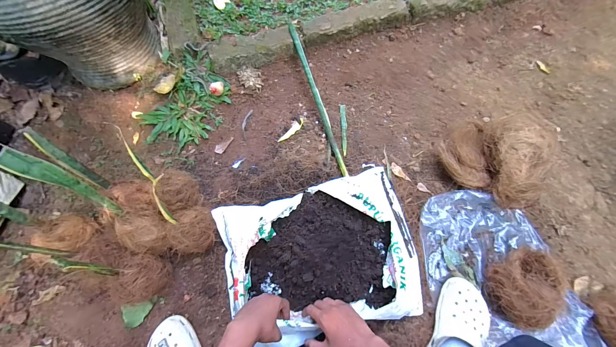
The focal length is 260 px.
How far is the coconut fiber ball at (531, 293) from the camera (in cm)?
56.5
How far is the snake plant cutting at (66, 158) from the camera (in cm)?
52.4
